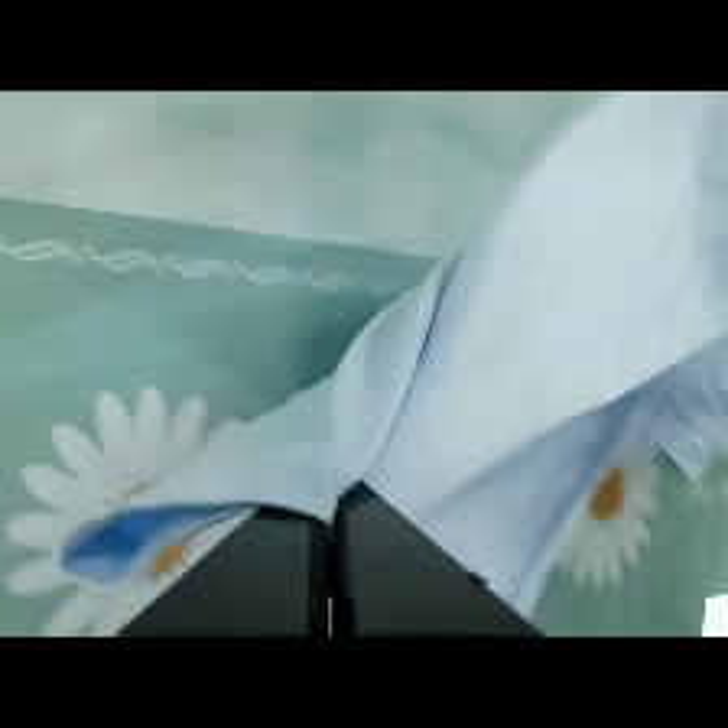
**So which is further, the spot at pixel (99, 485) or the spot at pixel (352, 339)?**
The spot at pixel (352, 339)

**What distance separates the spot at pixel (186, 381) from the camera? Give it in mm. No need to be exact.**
About 344 mm

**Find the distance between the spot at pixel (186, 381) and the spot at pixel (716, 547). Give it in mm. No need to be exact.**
About 446 mm

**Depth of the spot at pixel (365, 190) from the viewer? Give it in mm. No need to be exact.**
About 397 mm

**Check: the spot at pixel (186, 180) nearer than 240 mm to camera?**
No

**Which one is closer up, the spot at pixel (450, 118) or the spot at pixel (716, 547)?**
The spot at pixel (450, 118)

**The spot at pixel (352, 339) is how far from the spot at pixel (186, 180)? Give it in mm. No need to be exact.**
About 112 mm

